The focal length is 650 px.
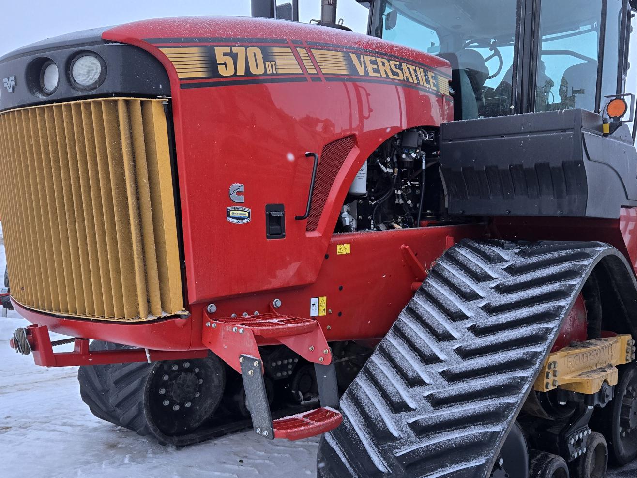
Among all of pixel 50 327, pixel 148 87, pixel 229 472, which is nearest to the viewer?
pixel 148 87

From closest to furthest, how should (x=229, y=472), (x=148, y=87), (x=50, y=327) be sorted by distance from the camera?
(x=148, y=87) → (x=50, y=327) → (x=229, y=472)

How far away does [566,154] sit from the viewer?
3.06 meters

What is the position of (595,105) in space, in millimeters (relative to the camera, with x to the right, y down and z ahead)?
(1685, -810, 3888)

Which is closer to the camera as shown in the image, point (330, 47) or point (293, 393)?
point (330, 47)

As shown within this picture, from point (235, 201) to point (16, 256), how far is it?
3.72ft

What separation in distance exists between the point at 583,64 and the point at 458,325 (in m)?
2.20

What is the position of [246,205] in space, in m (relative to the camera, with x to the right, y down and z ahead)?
(-0.29, -0.13, 2.66)

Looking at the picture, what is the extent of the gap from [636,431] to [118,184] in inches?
133

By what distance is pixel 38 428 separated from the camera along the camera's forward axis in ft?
15.5

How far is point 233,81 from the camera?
260cm

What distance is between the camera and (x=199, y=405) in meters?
4.44

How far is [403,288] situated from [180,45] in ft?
5.12

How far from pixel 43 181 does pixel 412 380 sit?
5.55ft

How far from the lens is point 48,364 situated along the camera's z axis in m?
3.01

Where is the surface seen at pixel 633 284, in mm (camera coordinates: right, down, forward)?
(1681, 239, 3357)

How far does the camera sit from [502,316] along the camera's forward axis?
2.68 metres

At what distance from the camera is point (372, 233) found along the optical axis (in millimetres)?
3133

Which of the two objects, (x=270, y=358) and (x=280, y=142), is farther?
(x=270, y=358)

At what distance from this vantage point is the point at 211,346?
8.49ft

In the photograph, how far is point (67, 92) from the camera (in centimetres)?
255

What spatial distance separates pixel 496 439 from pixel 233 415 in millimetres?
2760

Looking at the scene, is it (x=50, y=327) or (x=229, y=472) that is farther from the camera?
(x=229, y=472)
